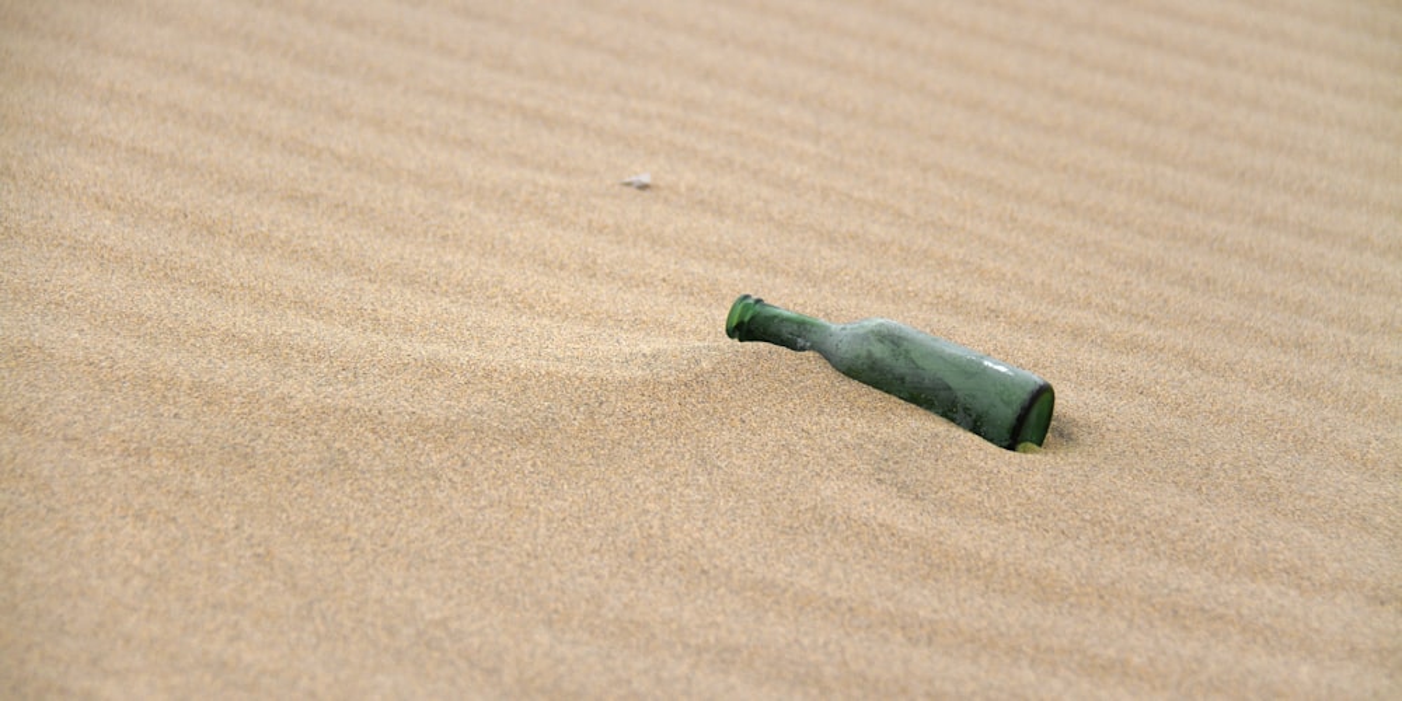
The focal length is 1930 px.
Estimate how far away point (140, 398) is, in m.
1.161
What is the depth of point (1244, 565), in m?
1.113
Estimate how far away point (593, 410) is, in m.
1.184
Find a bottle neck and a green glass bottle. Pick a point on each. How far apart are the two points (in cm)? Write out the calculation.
Bottle neck: at (774, 324), depth ≈ 126.4 cm
Green glass bottle: at (913, 370), depth ≈ 120.9 cm
Offset in the image plane ≈ 9.0 cm
Depth offset = 126.4 - 120.9 = 5.5 cm
Distance = sqrt(offset in the image plane^2 + depth offset^2) = sqrt(9.0^2 + 5.5^2) = 10.5 cm
